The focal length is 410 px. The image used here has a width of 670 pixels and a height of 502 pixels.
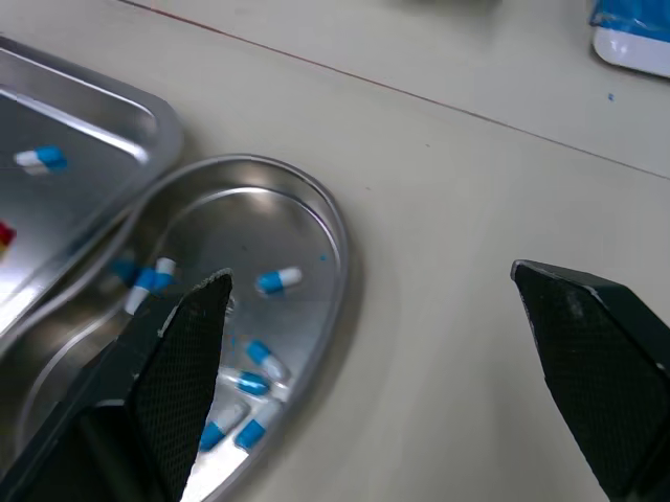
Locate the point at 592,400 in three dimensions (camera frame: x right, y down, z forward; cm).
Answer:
(4.5, 2.6, 7.2)

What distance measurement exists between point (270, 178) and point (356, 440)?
0.417 feet

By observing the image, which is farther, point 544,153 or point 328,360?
point 544,153

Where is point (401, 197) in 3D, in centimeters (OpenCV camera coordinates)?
(3.4, -2.8, 21.2)

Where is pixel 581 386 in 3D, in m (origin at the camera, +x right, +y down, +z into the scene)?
(0.045, 0.025, 0.074)

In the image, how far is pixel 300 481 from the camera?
144 millimetres

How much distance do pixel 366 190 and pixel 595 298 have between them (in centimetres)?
15.3

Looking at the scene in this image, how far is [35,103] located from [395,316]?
0.881ft

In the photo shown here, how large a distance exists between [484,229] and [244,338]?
125mm

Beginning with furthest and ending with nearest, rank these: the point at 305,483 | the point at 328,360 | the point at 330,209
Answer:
the point at 330,209, the point at 328,360, the point at 305,483

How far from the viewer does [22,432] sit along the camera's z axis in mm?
152

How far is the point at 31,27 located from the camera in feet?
0.99

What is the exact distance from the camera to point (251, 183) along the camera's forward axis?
20.8 centimetres

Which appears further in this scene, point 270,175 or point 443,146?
point 443,146

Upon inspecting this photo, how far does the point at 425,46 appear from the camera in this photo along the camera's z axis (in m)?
0.29

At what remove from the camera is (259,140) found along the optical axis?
0.774 ft

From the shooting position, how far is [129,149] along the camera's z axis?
238mm

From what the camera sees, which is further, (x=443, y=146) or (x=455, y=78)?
(x=455, y=78)

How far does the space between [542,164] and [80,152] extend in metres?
0.27

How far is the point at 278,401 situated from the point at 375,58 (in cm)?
23.2

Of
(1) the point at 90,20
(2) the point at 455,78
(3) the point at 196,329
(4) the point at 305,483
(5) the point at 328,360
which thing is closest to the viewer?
(3) the point at 196,329

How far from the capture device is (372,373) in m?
0.16

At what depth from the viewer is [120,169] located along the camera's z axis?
9.09 inches
